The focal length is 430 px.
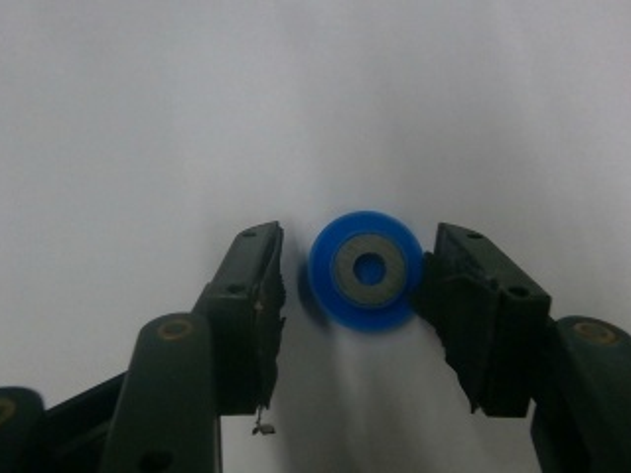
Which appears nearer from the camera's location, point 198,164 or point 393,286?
point 393,286

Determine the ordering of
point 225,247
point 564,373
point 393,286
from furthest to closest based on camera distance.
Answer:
point 225,247 > point 393,286 > point 564,373

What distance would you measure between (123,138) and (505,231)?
0.107m

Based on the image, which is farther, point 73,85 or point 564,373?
point 73,85

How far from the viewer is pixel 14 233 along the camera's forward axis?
0.112 m

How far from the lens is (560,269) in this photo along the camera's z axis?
0.115m

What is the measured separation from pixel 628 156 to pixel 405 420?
3.80 inches

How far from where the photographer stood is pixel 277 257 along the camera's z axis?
91 millimetres

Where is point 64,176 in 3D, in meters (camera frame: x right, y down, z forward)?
(-0.068, -0.016, 0.115)

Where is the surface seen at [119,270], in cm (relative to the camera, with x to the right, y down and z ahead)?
(-5.1, 0.9, 11.1)

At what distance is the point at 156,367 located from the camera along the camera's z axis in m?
0.063

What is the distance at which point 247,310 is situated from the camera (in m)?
0.075

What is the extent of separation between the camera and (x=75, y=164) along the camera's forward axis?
11.6cm

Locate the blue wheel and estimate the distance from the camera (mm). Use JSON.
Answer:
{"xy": [365, 270], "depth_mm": 106}

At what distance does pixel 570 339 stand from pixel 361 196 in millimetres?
66

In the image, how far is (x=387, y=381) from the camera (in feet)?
0.356

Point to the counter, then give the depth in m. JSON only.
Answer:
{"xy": [95, 119], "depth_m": 0.118}

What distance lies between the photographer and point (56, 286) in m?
0.110

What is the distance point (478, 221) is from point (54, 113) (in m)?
0.121
